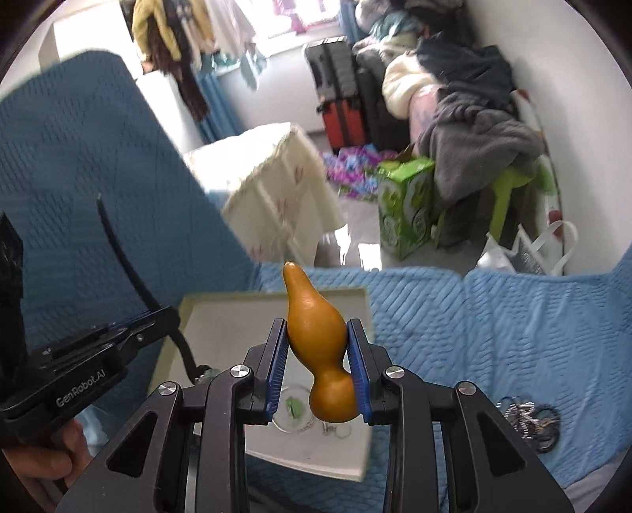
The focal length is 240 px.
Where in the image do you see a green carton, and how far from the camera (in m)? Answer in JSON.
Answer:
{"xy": [406, 201], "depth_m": 0.707}

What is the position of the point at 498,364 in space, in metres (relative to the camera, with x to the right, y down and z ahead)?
(0.233, 0.127, 0.220)

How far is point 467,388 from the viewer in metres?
0.062

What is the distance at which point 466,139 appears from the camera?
473 mm

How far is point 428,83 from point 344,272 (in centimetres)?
83.8

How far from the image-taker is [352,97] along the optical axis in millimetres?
1183

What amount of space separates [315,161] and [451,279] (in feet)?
1.869

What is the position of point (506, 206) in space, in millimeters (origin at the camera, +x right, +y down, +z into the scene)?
(518, -152, 486)

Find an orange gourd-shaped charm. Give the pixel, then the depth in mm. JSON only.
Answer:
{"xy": [316, 339], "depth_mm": 102}

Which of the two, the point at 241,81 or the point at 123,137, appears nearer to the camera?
the point at 123,137

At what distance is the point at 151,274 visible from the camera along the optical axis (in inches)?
10.22

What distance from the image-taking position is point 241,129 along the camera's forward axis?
2.105m

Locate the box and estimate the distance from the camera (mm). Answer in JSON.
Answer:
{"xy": [355, 300], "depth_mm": 232}

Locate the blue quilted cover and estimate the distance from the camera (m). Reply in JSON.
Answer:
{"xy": [513, 328], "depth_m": 0.241}

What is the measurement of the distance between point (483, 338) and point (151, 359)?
0.429 meters

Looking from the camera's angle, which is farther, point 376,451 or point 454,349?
point 454,349

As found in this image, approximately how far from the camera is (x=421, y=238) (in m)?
0.867

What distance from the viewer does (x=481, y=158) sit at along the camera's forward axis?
0.438 m

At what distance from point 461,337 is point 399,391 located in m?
0.260

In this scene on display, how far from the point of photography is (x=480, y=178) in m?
0.473
